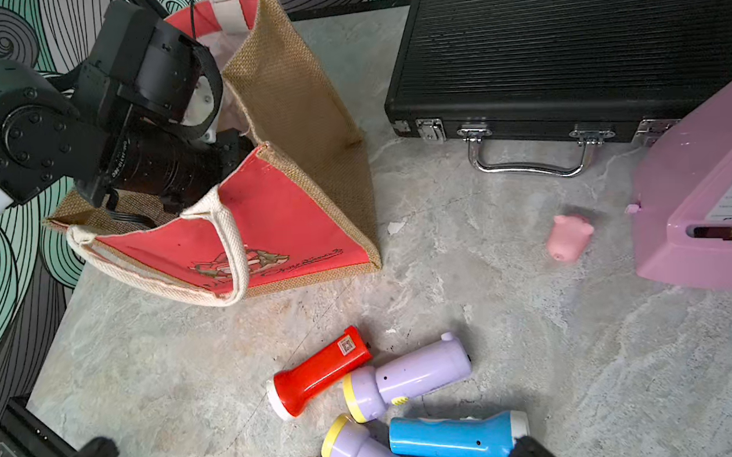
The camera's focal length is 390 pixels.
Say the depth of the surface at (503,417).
35.8 centimeters from the camera.
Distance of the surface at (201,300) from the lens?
Looks like 35.9 centimeters.
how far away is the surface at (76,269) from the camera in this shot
About 66.3 centimeters from the camera.
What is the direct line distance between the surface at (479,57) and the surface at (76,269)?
Approximately 74.0 centimeters.
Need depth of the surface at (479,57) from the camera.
It's 44.7 centimeters away.
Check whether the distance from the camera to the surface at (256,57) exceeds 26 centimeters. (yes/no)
Yes
